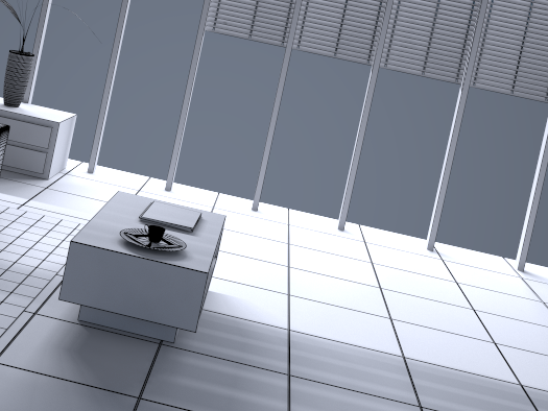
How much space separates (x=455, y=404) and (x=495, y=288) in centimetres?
247

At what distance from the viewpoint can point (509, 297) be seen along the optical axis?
675 cm

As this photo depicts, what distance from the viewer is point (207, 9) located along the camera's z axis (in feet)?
23.9

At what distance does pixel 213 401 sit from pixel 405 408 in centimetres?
93

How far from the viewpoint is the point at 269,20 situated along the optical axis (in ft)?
24.3

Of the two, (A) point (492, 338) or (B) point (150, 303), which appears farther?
(A) point (492, 338)

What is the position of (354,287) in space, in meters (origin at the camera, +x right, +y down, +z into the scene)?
(0.50, 0.50, 6.09)

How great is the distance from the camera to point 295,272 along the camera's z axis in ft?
20.0

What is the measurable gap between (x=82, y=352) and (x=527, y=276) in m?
4.39

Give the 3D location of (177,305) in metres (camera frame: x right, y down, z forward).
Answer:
(-0.44, 0.44, 4.31)

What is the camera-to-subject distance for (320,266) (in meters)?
6.39

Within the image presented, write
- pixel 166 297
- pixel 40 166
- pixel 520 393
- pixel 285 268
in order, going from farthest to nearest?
pixel 40 166
pixel 285 268
pixel 520 393
pixel 166 297

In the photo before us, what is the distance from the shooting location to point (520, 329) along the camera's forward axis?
6.05m

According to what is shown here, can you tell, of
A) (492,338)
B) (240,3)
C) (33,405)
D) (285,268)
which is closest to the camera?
(33,405)

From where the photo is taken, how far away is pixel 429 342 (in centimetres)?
536

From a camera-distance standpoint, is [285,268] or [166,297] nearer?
[166,297]

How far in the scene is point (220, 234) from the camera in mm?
5041

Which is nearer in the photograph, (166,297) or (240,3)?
(166,297)

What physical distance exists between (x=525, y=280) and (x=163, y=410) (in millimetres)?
4314

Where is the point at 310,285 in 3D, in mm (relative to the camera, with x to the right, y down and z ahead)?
(220, 477, 5903)

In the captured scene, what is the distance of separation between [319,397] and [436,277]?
275 cm

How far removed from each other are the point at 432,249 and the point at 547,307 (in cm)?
114

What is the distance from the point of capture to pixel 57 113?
7.31 m
